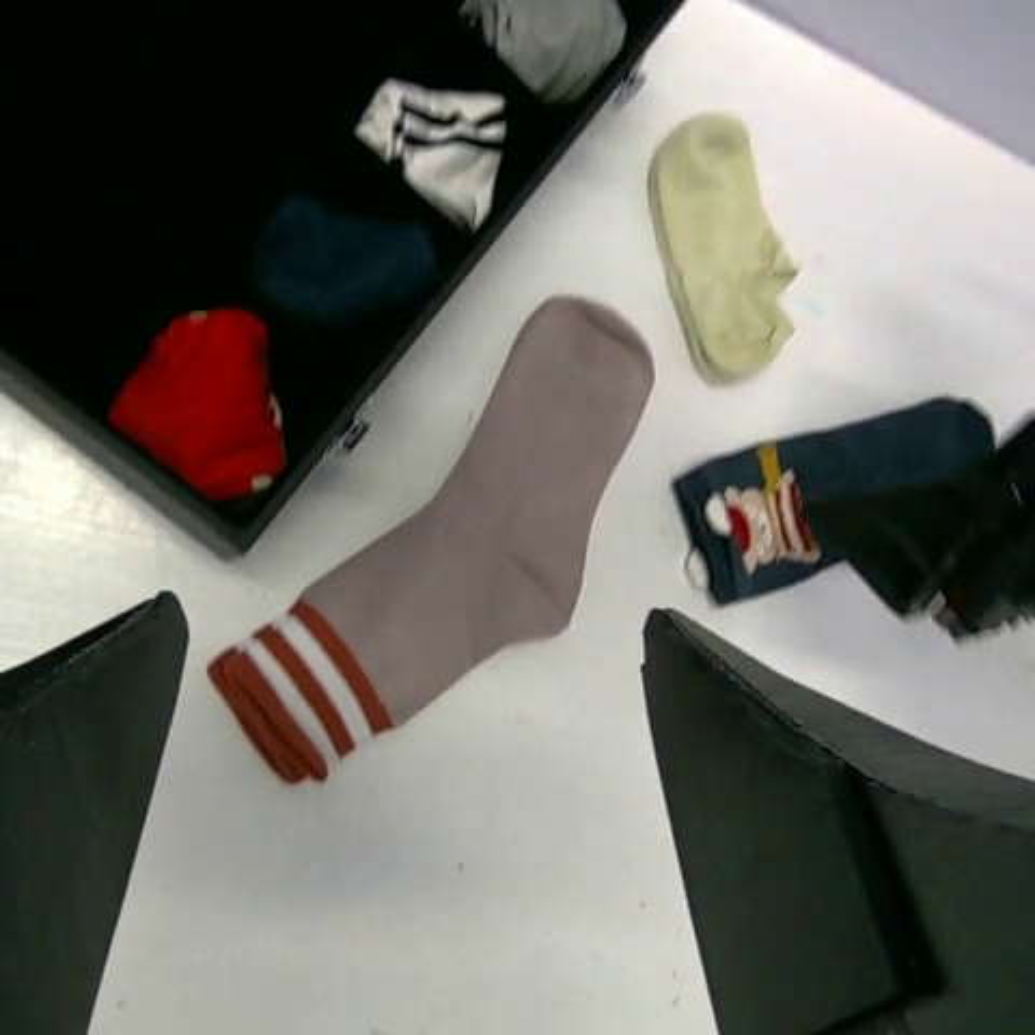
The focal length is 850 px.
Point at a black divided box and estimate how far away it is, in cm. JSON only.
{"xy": [52, 177], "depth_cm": 32.9}
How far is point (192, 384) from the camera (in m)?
0.341
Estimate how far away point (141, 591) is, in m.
0.374
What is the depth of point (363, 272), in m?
0.365
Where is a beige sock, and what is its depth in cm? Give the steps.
Location: (729, 268)
Opposite edges: (682, 126), (762, 367)
Apparent size = √((762 - 682)² + (367 - 126)²) = 254 px
Real size ≈ 14.5 cm
Distance from the camera = focal length × real size / apparent size = 850 × 14.5 / 254 = 48.5 cm
